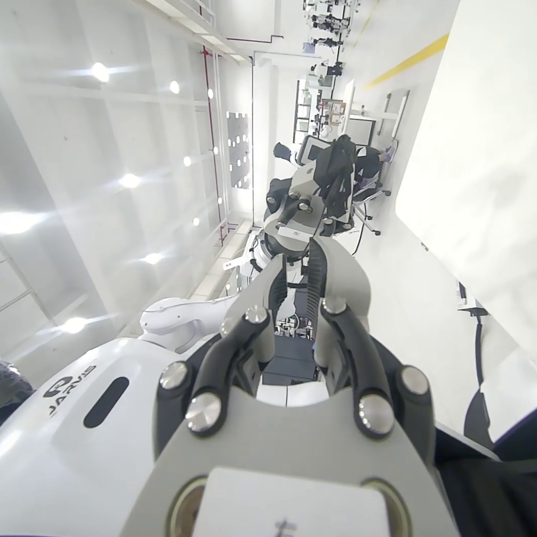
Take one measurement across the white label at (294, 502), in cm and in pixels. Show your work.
Actual size ≈ 3.7 cm
Opposite edges: (202, 502), (384, 502)
Apparent size = 384 - 202 = 182 px
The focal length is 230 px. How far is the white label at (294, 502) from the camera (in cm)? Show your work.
Distance from the camera = focal length · actual size / apparent size = 230 · 3.7 / 182 = 4.7 cm
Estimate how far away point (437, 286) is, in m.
1.503
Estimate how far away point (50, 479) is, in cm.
26.3
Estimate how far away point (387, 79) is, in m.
3.021
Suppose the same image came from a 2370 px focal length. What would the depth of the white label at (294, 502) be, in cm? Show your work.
Distance from the camera = focal length · actual size / apparent size = 2370 · 3.7 / 182 = 48.2 cm
